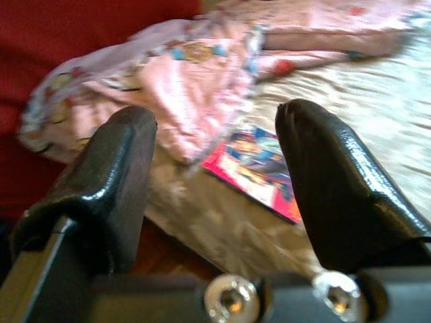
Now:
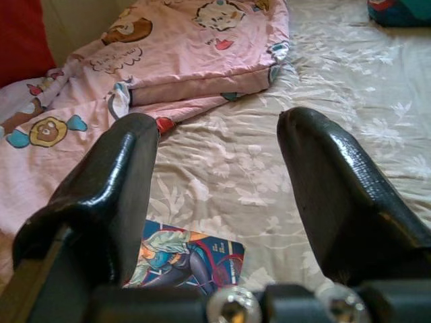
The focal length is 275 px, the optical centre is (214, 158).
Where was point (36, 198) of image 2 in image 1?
[182, 94]
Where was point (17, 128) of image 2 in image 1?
[176, 46]
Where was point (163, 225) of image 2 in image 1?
[271, 134]
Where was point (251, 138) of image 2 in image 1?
[363, 92]
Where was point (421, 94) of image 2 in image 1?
out of view
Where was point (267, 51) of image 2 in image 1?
[403, 19]
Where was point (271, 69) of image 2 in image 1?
[403, 35]
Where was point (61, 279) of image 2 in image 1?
on the gripper
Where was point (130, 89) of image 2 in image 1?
[265, 32]
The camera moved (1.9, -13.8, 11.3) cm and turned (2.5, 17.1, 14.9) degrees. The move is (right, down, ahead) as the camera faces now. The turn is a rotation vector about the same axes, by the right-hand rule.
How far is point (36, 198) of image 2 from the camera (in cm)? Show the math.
Match in image 1: (182, 94)
Lens distortion: small
Without the rotation = (182, 94) rotated by (-2.5, -17.1, -14.9) degrees = (79, 124)
Shift in y = 124 − 198 = -74 px
Pixels from centre = 124 − 158 = -34 px
Depth = (focal length × move down − pixels from centre × move ahead) ÷ shift = (275 × (-13.8) − (-34) × 11.3) ÷ (-74) = (-3795 − (-384.2)) ÷ (-74) = -3410.8 ÷ (-74) = 46.1 cm
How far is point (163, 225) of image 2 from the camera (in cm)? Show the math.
Match in image 1: (271, 134)
Lens distortion: small
Without the rotation = (271, 134) rotated by (-2.5, -17.1, -14.9) degrees = (183, 143)
Shift in y = 143 − 225 = -82 px
Pixels from centre = 143 − 158 = -15 px
Depth = (focal length × move down − pixels from centre × move ahead) ÷ shift = (275 × (-13.8) − (-15) × 11.3) ÷ (-82) = (-3795 − (-169.5)) ÷ (-82) = -3625.5 ÷ (-82) = 44.2 cm
